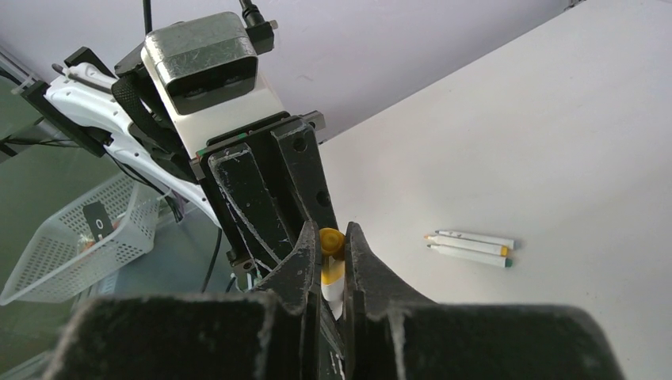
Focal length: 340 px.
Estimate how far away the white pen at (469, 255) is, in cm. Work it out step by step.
True span ≈ 10.0 cm
Edge pixels: (434, 249), (511, 263)
Apparent span = √((511 − 434)² + (263 − 249)²) = 78 px
Depth = focal length × true span / apparent span = 340 × 10.0 / 78 = 43.6 cm
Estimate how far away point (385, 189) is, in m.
0.592
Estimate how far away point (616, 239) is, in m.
0.395
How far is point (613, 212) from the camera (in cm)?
41.4
